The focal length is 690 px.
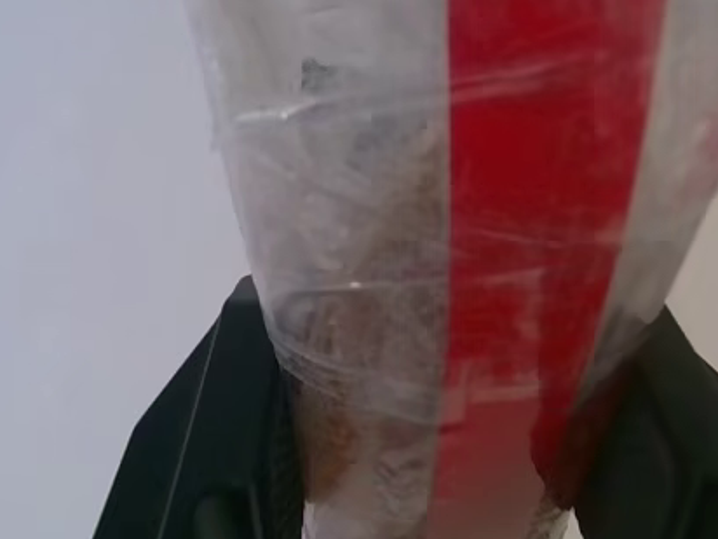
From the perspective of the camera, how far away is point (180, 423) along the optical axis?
0.209ft

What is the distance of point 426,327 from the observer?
6.1cm

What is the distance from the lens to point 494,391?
6.4 cm

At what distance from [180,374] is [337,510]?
0.03m

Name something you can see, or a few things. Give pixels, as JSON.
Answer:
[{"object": "bottle", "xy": [513, 142]}]

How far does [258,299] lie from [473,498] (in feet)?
0.10

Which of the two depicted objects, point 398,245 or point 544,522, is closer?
point 398,245

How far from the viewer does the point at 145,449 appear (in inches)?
2.50

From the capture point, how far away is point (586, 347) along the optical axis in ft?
0.21

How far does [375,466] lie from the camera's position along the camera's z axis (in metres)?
0.07

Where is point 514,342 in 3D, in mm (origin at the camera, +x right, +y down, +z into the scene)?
(14, 6, 62)

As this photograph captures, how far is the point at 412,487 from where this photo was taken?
73 millimetres

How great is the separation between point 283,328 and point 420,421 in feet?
0.05

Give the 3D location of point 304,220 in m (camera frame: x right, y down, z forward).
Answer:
(-0.005, -0.004, 0.061)

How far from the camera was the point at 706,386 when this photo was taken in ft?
0.21
